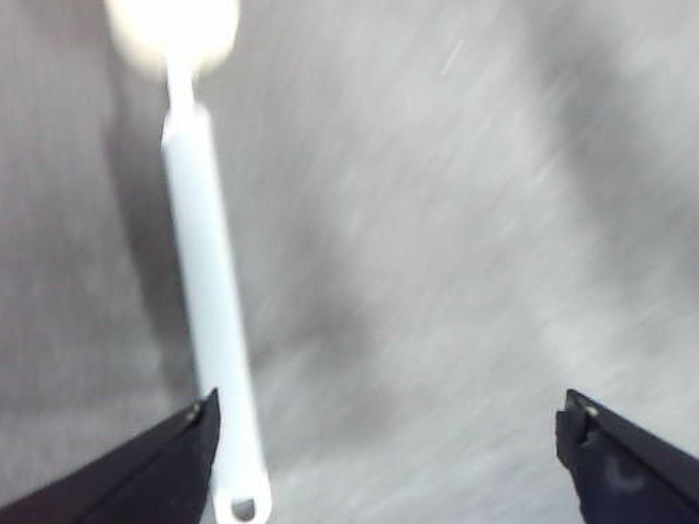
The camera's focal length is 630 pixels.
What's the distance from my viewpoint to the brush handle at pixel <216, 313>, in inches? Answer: Around 10.1 in.
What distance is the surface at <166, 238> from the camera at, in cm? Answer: Around 28.2 cm.
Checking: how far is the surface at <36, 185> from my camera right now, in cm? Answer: Around 27.2 cm.
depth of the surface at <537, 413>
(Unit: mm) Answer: Around 310 mm.
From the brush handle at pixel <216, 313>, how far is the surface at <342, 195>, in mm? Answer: Around 97 mm.
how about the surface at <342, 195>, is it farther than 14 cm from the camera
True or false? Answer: True.
